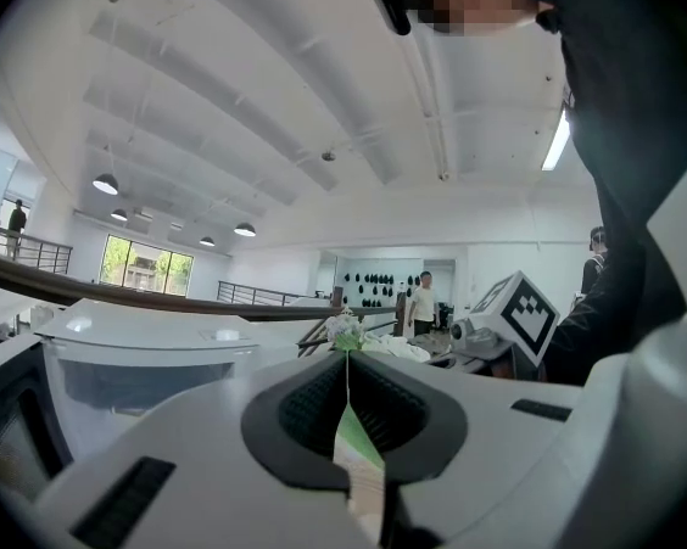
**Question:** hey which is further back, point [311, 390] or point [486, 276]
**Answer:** Point [486, 276]

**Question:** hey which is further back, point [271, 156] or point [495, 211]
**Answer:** Point [271, 156]

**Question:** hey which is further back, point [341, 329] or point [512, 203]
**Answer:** Point [512, 203]

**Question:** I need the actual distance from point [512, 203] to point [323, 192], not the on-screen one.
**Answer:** About 12.6 feet

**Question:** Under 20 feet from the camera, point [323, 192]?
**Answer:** Yes

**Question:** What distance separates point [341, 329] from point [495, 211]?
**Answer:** About 11.4 feet

